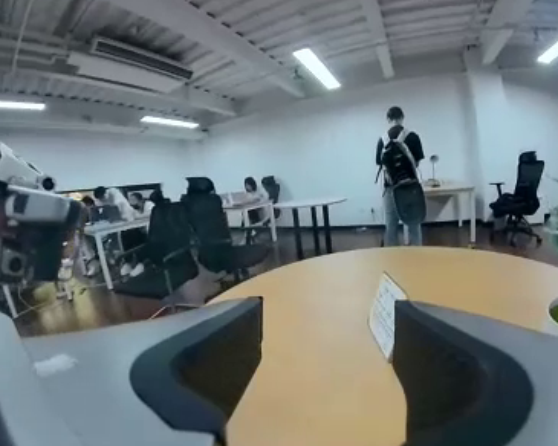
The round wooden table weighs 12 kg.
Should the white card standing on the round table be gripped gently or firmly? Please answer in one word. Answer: Gently
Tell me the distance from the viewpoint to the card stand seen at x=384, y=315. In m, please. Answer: Approximately 0.39 m.
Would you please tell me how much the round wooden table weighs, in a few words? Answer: 12 kg
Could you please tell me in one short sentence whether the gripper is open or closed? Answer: The gripper is open.
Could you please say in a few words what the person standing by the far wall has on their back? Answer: A dark backpack
